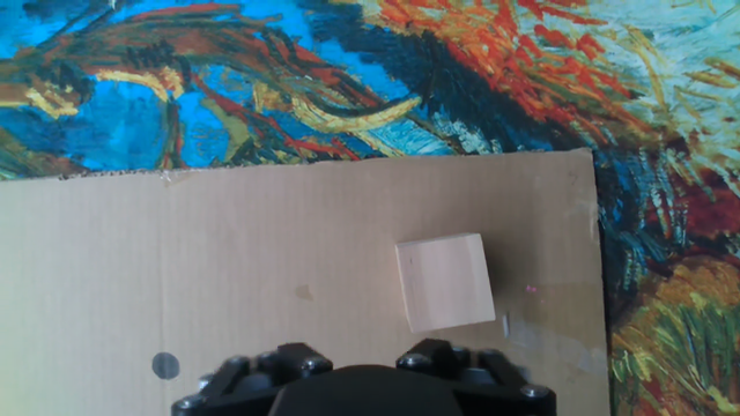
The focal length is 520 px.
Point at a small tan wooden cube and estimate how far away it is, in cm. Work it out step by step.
Position in the image: (448, 298)
Endpoints: (438, 238), (453, 326)
Apparent size = sqrt((453 - 438)**2 + (326 - 238)**2) = 89 px
Real size ~ 6.1 cm
Distance = focal length * real size / apparent size = 520 * 6.1 / 89 = 35.6 cm
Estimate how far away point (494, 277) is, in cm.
41.7
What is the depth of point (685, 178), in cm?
42.7
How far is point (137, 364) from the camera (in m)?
0.415
